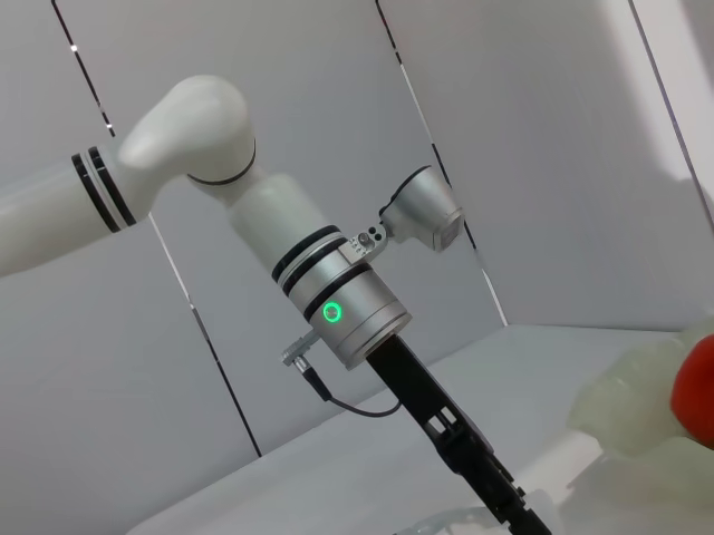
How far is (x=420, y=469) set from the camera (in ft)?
2.123

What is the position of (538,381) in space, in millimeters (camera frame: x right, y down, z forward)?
(191, 124, 745)

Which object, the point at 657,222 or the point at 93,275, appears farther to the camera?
the point at 93,275

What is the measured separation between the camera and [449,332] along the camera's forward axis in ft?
3.294

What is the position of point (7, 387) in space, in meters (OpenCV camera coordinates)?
(-0.430, 0.143, 0.822)

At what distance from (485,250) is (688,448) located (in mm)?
617

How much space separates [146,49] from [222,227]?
243 millimetres

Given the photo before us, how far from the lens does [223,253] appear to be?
905 mm

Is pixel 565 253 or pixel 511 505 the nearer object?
pixel 511 505

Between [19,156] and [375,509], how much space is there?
1.944 feet

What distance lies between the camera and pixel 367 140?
95.9 centimetres

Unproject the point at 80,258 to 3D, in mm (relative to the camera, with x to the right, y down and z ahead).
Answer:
(-354, -14, 850)

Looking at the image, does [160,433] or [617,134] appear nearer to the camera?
[617,134]

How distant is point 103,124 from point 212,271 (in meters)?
0.228

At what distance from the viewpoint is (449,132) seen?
946 mm

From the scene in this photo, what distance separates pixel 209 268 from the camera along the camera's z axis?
0.900m

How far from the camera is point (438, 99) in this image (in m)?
0.935

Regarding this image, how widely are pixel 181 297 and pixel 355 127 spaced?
33.4cm

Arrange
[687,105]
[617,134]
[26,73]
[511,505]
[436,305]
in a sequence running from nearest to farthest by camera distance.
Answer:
[511,505] < [687,105] < [617,134] < [26,73] < [436,305]

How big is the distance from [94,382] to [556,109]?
64.4 centimetres

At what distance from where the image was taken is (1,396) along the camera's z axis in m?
0.820

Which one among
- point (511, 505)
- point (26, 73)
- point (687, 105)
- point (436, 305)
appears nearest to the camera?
point (511, 505)

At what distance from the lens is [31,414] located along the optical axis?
32.72 inches
